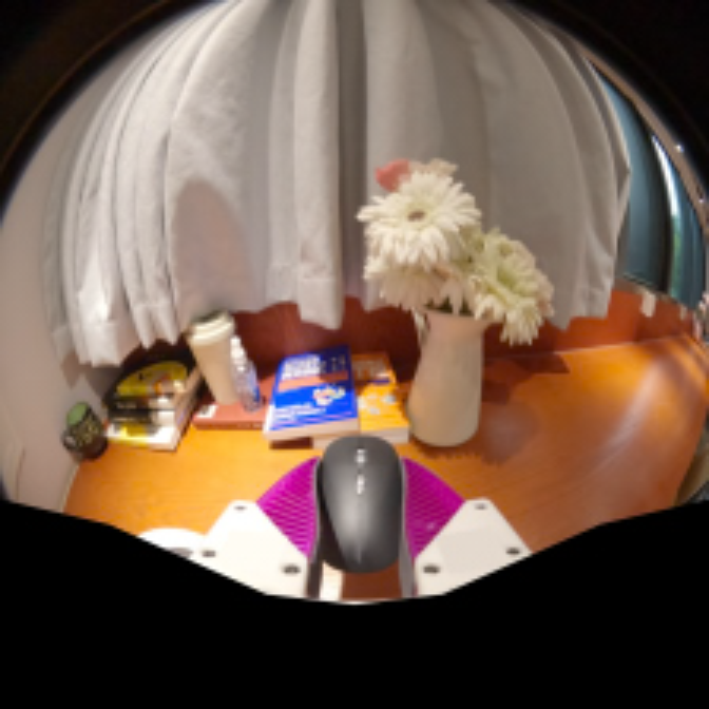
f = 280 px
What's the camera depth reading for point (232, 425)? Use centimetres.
44.6
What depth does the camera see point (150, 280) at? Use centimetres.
30.1
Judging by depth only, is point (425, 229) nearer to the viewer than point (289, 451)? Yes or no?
Yes
